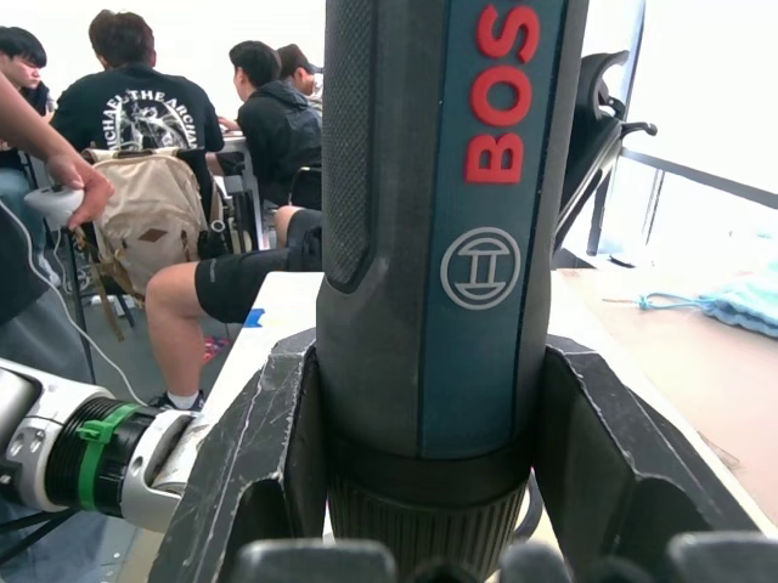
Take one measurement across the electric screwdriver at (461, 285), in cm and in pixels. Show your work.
Actual size: about 3.2 cm
Edge pixels: (325, 281), (550, 289)
Size in the image = sqrt((550 - 325)^2 + (289 - 281)^2) = 225 px
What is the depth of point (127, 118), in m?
1.47
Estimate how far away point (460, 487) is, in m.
0.07
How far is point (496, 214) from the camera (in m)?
0.06
